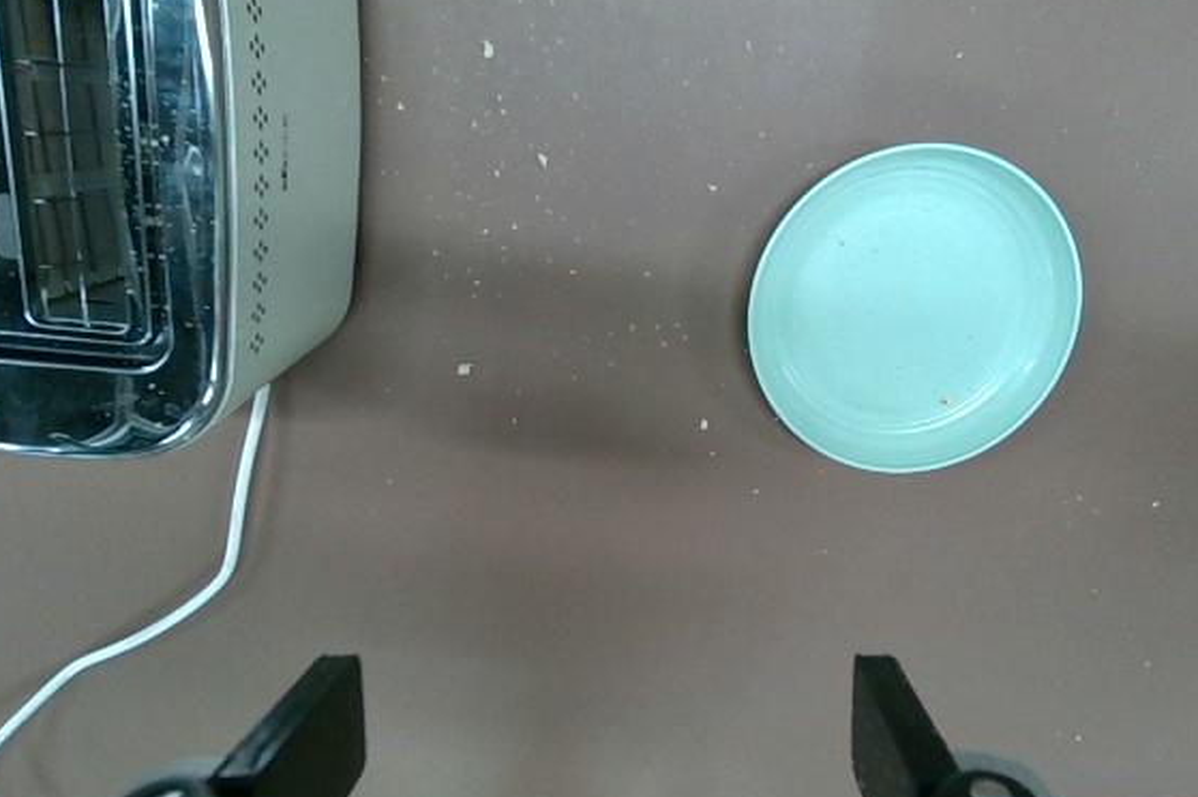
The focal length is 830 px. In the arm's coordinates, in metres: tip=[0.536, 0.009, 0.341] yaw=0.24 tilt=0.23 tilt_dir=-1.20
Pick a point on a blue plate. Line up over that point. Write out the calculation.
Blue plate: pixel (920, 294)
Going straight down, the gripper lands at: (626, 281)
Offset right in the picture: about 0.176 m
Offset up in the picture: about -0.011 m
Picture right, in the arm's axes = (cos(yaw), sin(yaw)) = (cos(0.24), sin(0.24)) = (0.971, 0.238)
Picture up, in the arm's axes = (-sin(yaw), cos(yaw)) = (-0.238, 0.971)
Move = offset right * picture right + offset up * picture up = 0.176 * (0.971, 0.238) + (-0.011) * (-0.238, 0.971) = (0.174, 0.031) m
Goal = tip + move = (0.536, 0.009) + (0.174, 0.031) = (0.710, 0.040) m
Length of the move = sqrt(0.174^2 + 0.031^2) = 0.177 m
Lined up before the move (within 0.02 m)? 0.177 >= 0.02, so no
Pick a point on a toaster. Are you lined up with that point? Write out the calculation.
Toaster: pixel (168, 37)
Going straight down, the gripper lands at: (626, 281)
Offset right in the picture: about -0.149 m
Offset up in the picture: about 0.129 m
Picture right, in the arm's axes = (cos(yaw), sin(yaw)) = (cos(0.24), sin(0.24)) = (0.971, 0.238)
Picture up, in the arm's axes = (-sin(yaw), cos(yaw)) = (-0.238, 0.971)
Move = offset right * picture right + offset up * picture up = -0.149 * (0.971, 0.238) + 0.129 * (-0.238, 0.971) = (-0.175, 0.090) m
Goal = tip + move = (0.536, 0.009) + (-0.175, 0.090) = (0.361, 0.099) m
Length of the move = sqrt((-0.175)^2 + 0.090^2) = 0.197 m
Lined up (within 0.02 m)? 0.197 >= 0.02, so no
